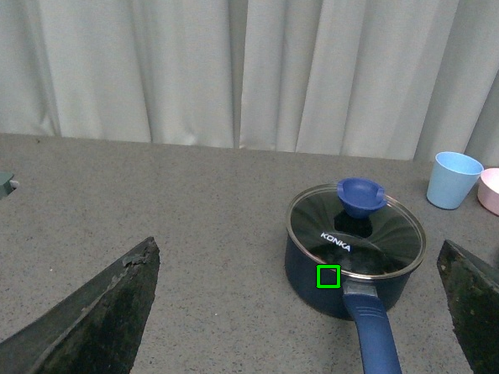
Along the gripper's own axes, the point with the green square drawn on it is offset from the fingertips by 6 cm right, 19 cm down and 18 cm forward.
